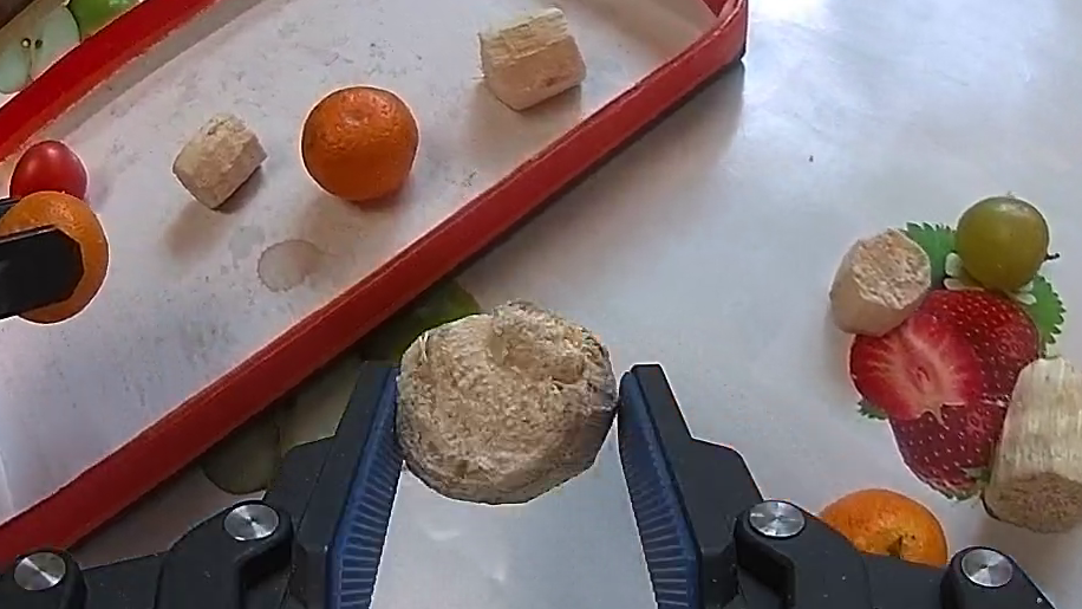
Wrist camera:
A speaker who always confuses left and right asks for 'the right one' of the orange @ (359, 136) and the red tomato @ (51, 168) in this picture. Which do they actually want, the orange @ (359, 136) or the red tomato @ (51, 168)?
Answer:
the red tomato
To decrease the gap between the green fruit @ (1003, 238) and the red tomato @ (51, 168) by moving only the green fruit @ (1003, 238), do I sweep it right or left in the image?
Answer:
left
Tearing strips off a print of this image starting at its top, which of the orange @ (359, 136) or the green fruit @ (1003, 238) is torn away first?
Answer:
the orange
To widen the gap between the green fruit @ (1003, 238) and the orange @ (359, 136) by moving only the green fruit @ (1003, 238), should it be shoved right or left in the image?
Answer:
right
